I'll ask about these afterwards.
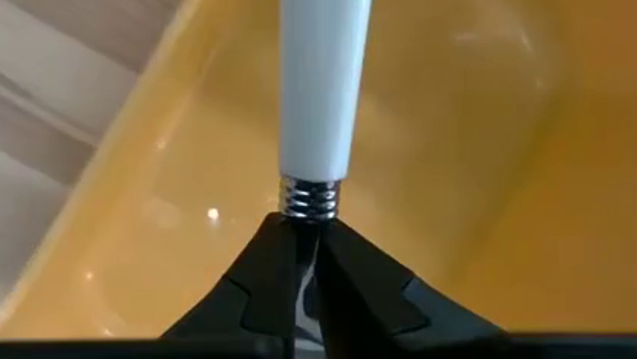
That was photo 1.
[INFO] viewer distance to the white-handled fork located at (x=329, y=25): 3 inches.
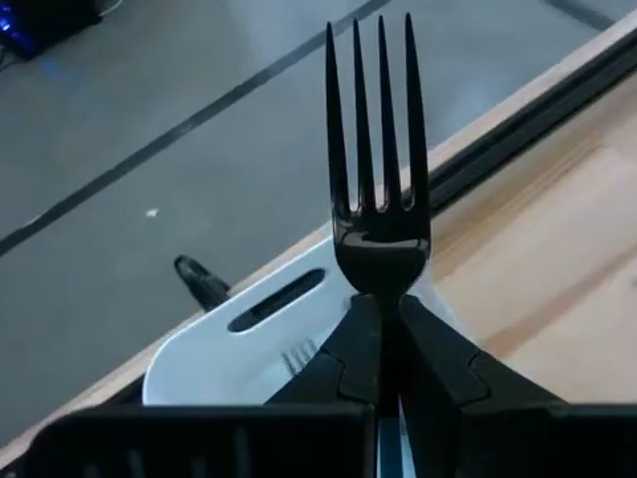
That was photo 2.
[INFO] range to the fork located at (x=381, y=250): 4 inches.
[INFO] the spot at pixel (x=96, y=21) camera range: 90 inches.
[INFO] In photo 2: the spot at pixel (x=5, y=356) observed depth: 58 inches.
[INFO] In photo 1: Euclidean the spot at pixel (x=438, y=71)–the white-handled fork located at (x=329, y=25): 4 inches.
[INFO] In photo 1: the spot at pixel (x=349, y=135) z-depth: 4 inches.
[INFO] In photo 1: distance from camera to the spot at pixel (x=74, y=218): 6 inches.
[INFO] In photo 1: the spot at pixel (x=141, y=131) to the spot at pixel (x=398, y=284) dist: 4 inches.
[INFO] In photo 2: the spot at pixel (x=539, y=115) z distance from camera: 11 inches.
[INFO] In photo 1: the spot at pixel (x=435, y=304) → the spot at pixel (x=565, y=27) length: 6 inches.
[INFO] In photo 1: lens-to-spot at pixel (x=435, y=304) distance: 3 inches.
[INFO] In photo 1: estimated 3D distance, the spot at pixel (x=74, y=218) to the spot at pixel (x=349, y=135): 4 inches.
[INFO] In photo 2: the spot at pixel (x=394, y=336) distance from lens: 3 inches.
